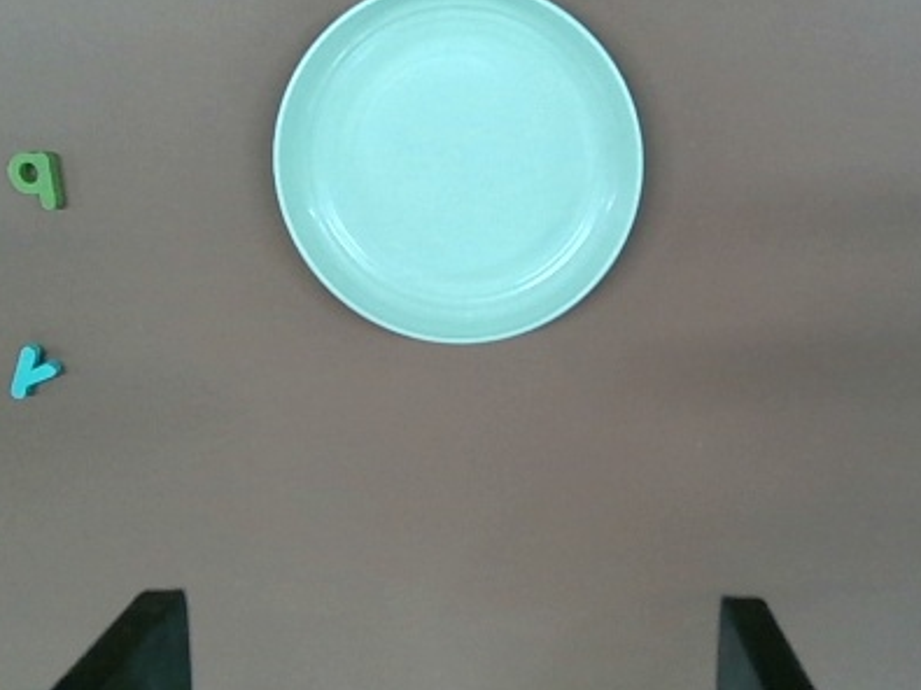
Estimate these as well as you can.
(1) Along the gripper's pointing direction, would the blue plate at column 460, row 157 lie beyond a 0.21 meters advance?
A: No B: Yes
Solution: B: Yes
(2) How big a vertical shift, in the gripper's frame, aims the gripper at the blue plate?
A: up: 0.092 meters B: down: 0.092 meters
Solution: A: up: 0.092 meters
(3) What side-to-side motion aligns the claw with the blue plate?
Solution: left: 0.020 meters
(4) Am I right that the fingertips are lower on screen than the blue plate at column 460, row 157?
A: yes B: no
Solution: A: yes
